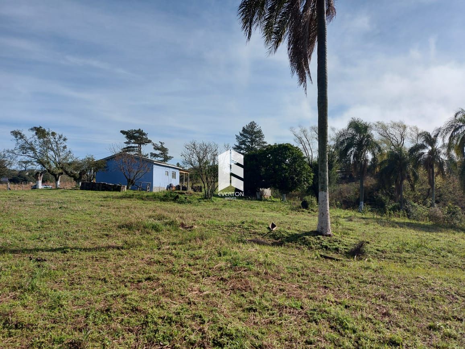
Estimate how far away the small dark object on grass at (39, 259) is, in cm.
448.0
